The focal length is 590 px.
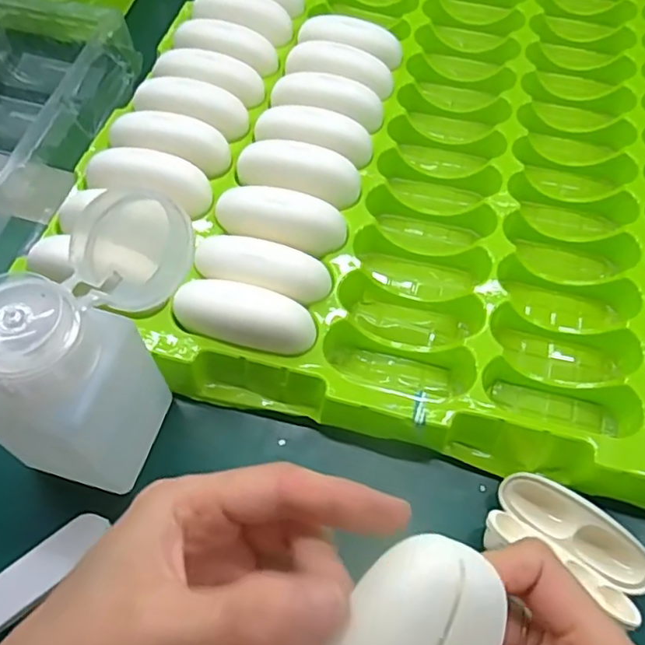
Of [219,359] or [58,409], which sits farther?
[219,359]

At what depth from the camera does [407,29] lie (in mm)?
409

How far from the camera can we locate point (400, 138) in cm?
37.3

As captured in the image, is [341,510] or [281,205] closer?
[341,510]

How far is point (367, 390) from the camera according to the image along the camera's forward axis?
0.27m

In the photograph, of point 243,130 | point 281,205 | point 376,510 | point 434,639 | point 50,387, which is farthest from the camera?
point 243,130

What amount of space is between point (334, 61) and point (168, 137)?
0.384 ft

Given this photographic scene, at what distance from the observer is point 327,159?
1.043 ft

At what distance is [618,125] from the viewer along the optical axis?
36.8 centimetres

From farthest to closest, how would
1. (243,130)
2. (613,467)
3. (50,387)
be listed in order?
(243,130), (613,467), (50,387)

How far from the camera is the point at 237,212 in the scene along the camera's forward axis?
302 millimetres

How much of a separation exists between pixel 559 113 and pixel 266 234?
0.771ft

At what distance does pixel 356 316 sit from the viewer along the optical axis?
1.006ft

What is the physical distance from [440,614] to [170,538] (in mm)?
79

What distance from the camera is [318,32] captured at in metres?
0.38

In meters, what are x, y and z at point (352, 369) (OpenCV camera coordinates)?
(0.015, 0.024, 0.299)

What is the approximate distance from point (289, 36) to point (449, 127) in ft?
0.41

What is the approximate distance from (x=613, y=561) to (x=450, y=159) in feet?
0.80

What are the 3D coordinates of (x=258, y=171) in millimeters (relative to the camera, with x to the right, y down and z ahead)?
(-35, -82, 322)

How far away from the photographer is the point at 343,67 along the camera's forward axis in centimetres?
36.5

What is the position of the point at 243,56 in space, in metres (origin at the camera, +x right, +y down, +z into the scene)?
(-0.048, -0.163, 0.361)

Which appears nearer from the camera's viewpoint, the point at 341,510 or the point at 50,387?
the point at 341,510

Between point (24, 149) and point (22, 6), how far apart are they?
0.446 ft
